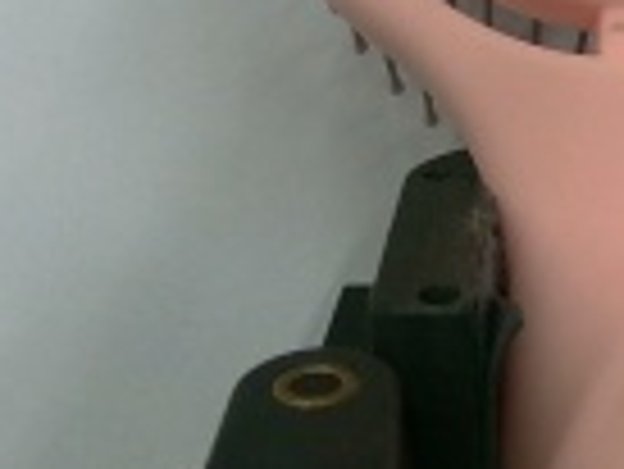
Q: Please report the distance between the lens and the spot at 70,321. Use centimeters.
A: Somewhere near 11.9 cm.
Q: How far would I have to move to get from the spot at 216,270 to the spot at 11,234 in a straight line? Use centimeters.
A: It comes to 2.4 cm.
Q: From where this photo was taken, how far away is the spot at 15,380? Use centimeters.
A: Around 12.0 cm.
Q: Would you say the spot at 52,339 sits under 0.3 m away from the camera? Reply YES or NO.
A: YES
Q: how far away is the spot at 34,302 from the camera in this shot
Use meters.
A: Estimated at 0.121 m.
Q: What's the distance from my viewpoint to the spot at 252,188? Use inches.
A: Depth: 4.6 in.
